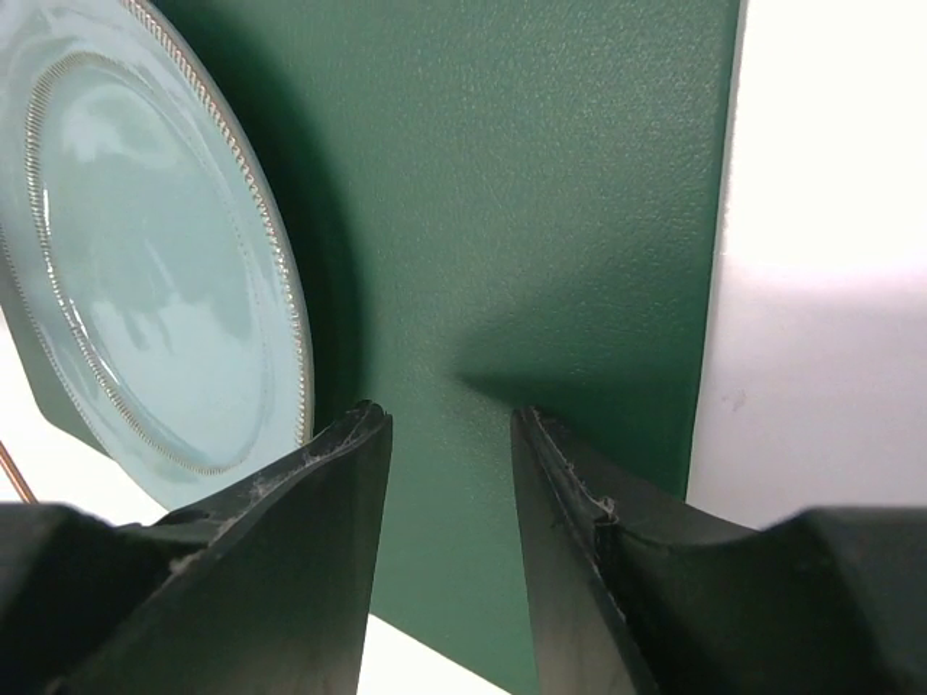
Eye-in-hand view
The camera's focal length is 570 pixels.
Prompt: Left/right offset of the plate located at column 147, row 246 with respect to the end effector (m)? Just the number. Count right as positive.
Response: -0.126

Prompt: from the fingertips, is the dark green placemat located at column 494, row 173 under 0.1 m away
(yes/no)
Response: Yes

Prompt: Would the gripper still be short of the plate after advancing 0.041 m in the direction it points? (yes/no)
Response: Yes

